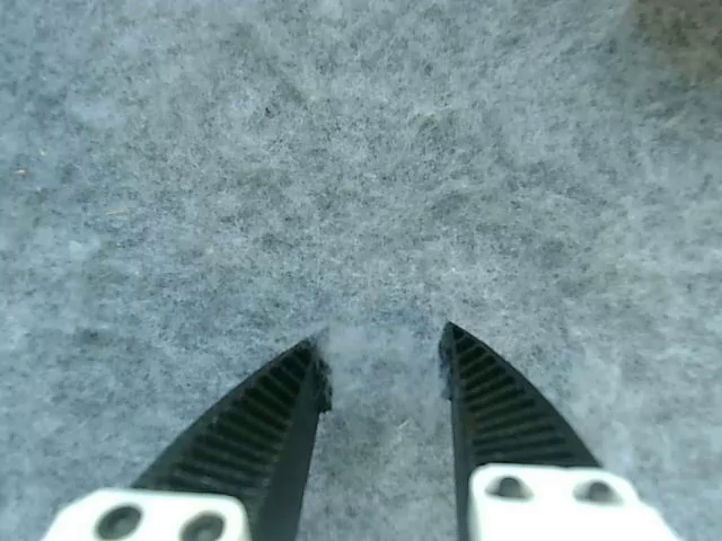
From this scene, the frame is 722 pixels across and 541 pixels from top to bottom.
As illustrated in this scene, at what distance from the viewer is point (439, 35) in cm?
13.3

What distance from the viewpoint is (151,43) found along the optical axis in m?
0.137

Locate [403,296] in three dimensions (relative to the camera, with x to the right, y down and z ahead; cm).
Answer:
(1.1, 0.7, 13.1)

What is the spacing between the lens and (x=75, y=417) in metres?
0.135

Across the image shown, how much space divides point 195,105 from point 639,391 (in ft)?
0.444

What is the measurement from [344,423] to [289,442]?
0.127 feet

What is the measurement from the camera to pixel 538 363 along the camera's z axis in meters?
0.129

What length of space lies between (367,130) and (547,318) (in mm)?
67

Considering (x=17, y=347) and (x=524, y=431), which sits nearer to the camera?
(x=524, y=431)

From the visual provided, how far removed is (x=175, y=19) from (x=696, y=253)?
0.148 metres

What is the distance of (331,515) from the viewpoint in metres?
0.130

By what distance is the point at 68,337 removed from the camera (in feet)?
0.447

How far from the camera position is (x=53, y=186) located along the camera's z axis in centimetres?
13.8

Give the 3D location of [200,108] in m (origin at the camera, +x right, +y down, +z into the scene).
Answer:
(-0.042, -0.043, 0.136)

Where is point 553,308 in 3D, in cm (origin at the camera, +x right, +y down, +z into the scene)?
(4.9, 1.0, 12.9)

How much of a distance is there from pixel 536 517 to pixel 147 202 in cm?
11.7

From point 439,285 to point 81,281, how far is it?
9.5 cm

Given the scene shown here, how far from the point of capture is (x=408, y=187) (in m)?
0.132

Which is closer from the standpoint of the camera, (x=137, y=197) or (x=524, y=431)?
(x=524, y=431)

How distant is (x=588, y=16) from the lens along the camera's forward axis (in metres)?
0.131

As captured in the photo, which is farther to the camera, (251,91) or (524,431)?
(251,91)
